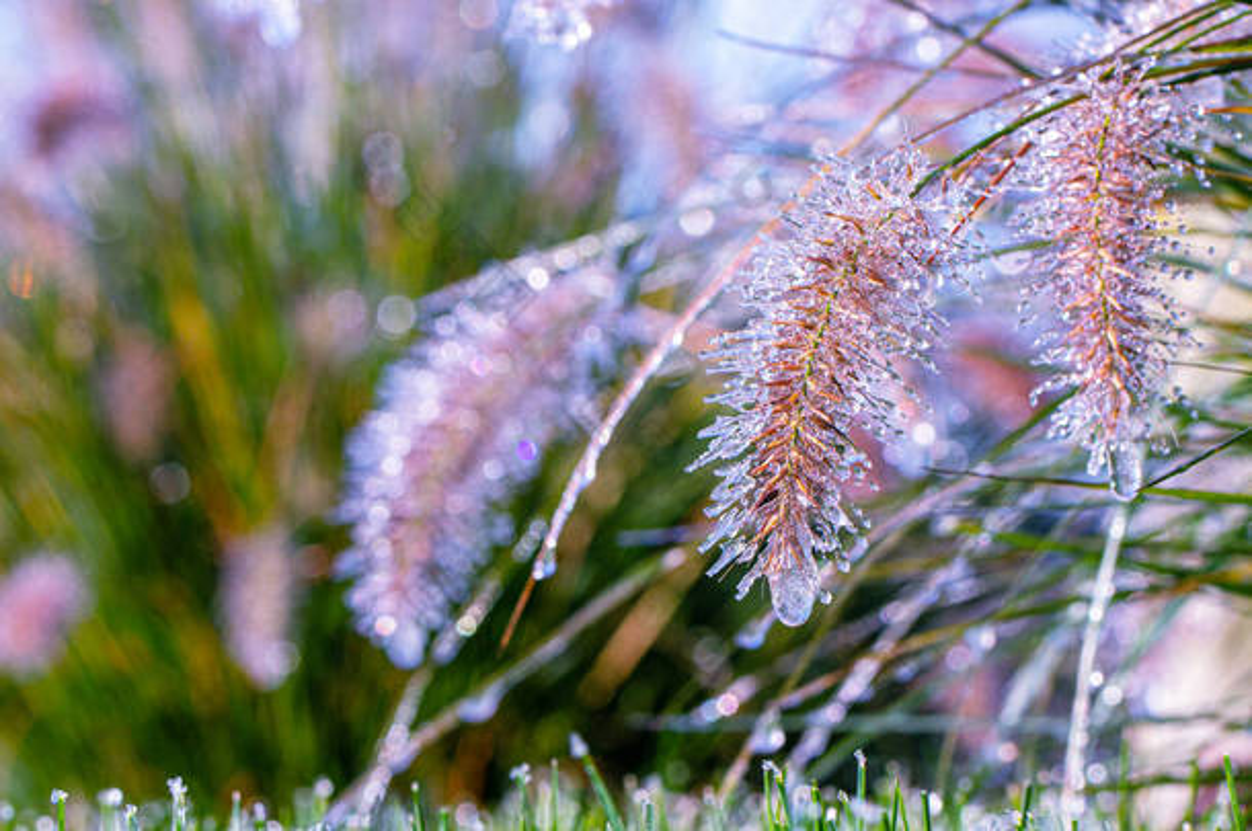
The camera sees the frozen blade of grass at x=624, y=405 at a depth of 11.4 in.
